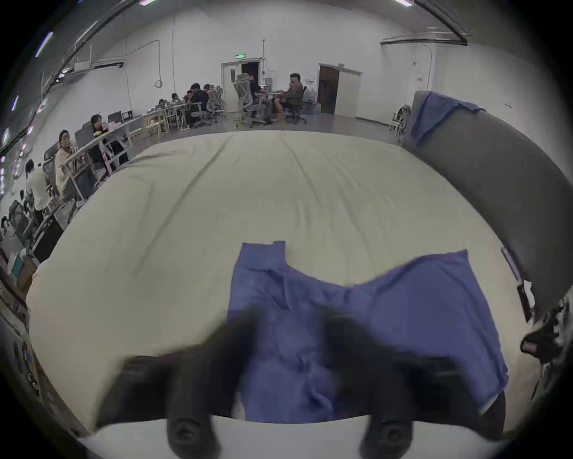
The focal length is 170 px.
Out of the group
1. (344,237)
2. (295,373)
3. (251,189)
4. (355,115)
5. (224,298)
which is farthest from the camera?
(355,115)

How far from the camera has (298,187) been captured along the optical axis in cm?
47.2

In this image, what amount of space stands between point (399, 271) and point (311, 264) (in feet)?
0.58

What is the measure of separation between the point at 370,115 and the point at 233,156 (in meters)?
7.74

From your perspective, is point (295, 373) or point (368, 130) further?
point (368, 130)

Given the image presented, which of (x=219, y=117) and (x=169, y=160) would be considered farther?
(x=219, y=117)

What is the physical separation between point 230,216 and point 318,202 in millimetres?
218

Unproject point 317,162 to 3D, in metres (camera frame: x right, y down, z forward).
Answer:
(0.118, -0.258, 0.610)

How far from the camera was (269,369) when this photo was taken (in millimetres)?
126

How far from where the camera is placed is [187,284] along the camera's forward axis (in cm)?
25.3

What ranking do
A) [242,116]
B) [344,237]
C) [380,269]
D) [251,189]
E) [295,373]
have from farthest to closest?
[242,116], [251,189], [344,237], [380,269], [295,373]

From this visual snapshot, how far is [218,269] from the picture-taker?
0.28 meters

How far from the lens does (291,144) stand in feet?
2.49

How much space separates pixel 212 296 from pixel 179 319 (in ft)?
0.23

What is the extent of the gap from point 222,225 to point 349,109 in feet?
24.83

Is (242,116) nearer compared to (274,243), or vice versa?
(274,243)

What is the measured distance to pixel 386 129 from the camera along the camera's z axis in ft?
16.73

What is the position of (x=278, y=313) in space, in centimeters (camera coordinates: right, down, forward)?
(-0.9, 9.1, 17.3)

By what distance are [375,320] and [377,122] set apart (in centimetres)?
832.7

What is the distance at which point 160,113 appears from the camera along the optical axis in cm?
300.1

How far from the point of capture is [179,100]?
10.717 ft

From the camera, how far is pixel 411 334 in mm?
195

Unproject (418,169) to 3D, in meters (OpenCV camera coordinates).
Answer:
(0.736, -0.338, 0.722)
